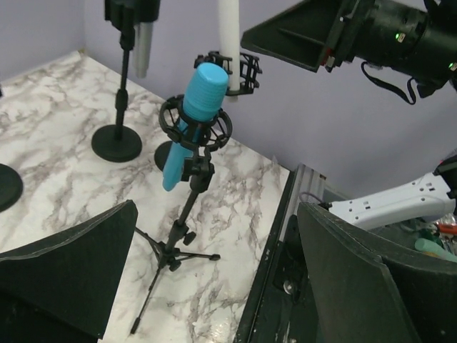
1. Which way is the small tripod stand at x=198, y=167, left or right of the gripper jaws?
Left.
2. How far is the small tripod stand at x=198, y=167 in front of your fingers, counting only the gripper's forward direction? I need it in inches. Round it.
Approximately 5 in.
